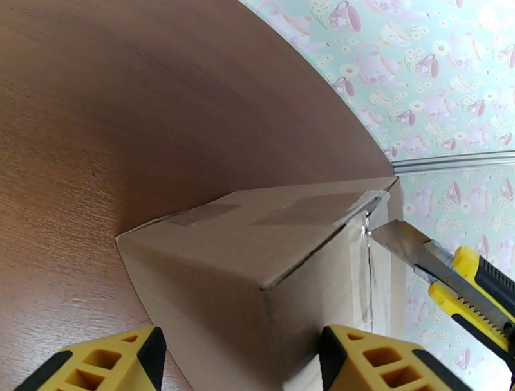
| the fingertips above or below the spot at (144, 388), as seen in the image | Above. |
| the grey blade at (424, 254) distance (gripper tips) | 0.08 metres. |
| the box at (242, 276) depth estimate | 0.09 metres. |
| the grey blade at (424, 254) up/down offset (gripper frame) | Up 0.02 metres. |
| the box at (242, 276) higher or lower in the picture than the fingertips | Higher. |
